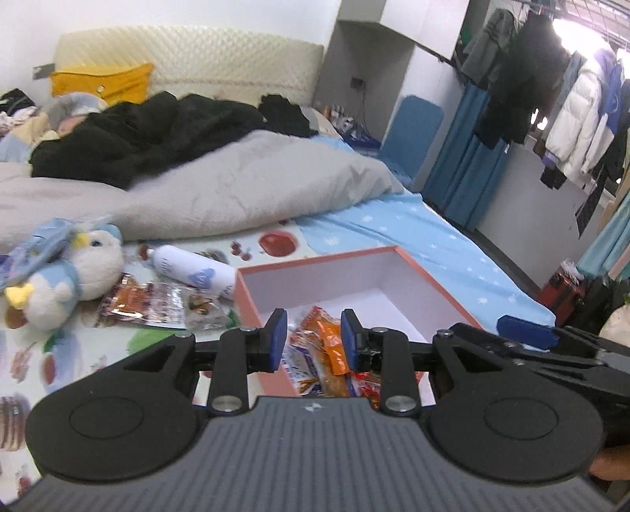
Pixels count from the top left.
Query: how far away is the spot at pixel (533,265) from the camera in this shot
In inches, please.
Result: 75.7 in
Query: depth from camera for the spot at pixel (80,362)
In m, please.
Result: 0.323 m
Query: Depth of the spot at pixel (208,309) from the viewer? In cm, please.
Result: 45.8 cm
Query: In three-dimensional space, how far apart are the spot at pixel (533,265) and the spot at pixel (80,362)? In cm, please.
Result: 267.7 cm
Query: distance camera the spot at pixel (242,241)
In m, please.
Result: 0.665 m
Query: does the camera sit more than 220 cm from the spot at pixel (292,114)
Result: no
